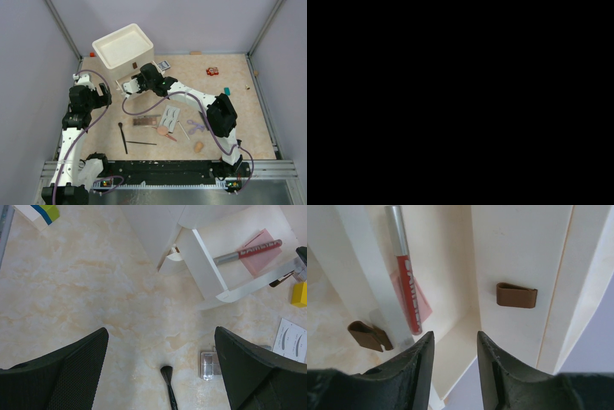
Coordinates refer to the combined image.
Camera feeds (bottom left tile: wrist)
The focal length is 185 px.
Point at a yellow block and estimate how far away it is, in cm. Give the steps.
Pixel: (302, 294)
Opposite edges: (300, 307), (303, 282)
Apparent size = √((303 − 300)² + (307 − 282)²) = 25 px
Actual size ≈ 5.6 cm
Depth = focal length × actual size ÷ apparent size = 185 × 5.6 ÷ 25 = 41.4 cm
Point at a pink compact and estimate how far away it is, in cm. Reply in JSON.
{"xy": [263, 258], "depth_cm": 30.9}
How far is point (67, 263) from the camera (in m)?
0.34
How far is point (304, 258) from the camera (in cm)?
22.5
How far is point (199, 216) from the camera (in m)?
0.21
